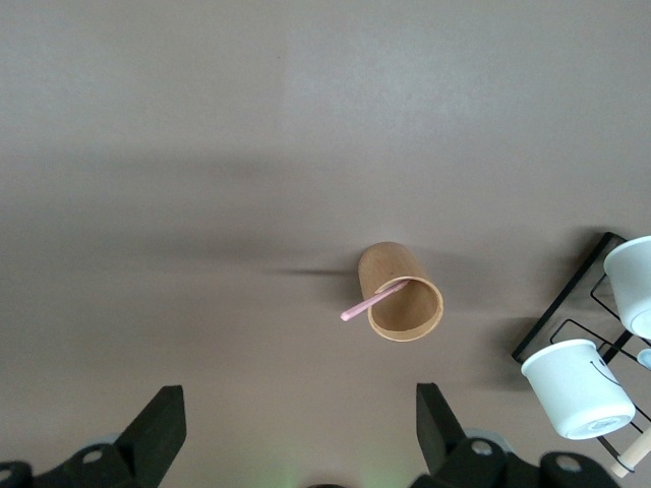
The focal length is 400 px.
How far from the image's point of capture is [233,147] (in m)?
0.496

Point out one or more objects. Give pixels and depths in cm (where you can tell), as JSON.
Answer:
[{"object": "chopstick", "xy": [372, 300], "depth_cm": 41.1}, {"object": "white cups", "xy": [580, 388], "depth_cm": 44.2}, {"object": "black wire rack", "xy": [570, 306]}]

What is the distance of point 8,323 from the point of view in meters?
0.561

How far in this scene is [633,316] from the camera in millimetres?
423

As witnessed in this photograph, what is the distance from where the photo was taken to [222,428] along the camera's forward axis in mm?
625

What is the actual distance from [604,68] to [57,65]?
658 mm

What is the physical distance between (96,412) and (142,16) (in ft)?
1.867

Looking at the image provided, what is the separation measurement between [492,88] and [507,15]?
8.1cm

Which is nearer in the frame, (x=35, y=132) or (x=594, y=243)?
(x=35, y=132)

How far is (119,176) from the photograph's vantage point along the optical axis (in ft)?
1.647

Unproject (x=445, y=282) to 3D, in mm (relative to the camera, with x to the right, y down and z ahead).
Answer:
(166, 52, 558)

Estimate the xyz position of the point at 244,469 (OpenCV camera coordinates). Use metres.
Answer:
(-0.139, 0.373, 0.651)

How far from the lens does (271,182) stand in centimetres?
51.1

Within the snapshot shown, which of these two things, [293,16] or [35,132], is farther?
[35,132]

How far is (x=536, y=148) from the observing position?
0.504 m

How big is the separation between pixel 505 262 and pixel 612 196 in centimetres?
16.5

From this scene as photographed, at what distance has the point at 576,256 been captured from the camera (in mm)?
550

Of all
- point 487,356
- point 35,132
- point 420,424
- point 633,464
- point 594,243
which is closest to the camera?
point 420,424
